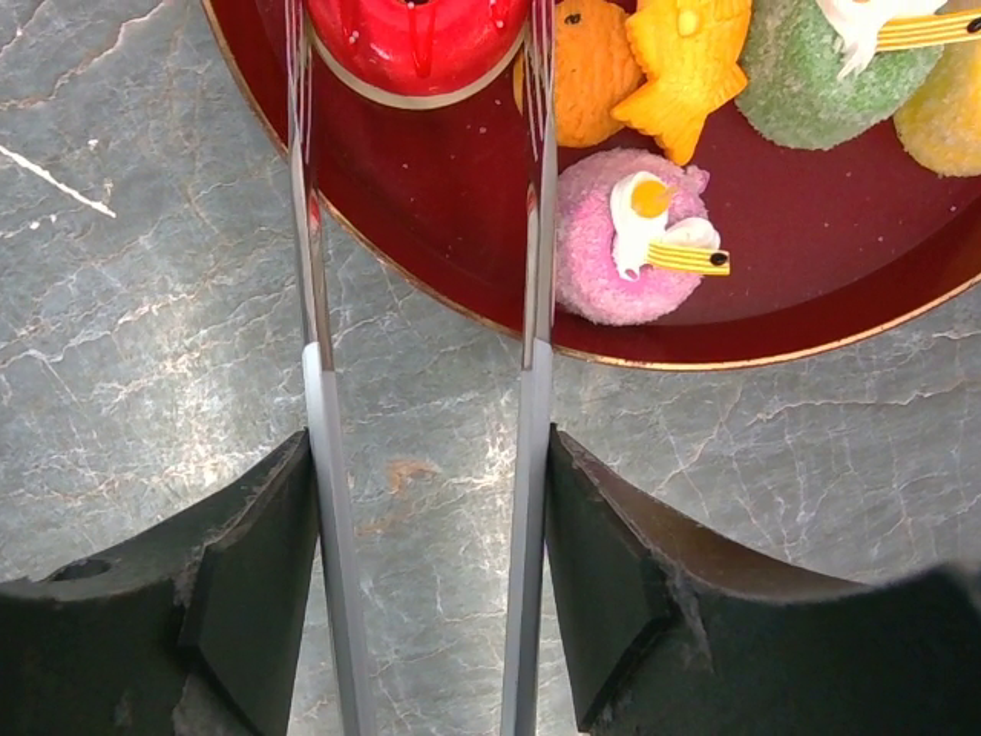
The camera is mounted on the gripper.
Operator: Pushing the green cake @ <808, 108> from its right side in the image, would it travel toward the middle or the edge of the photo?
[a] the edge
[b] the middle
Robot: [b] the middle
Operator: If the green cake @ <808, 108> were nudged away from the picture's centre line, which way would it travel, left or right?
[a] left
[b] right
Robot: [b] right
Operator: If this photo were mirrored left to right, would the part of the tray @ <863, 238> end up on the left half?
[a] yes
[b] no
Robot: [a] yes
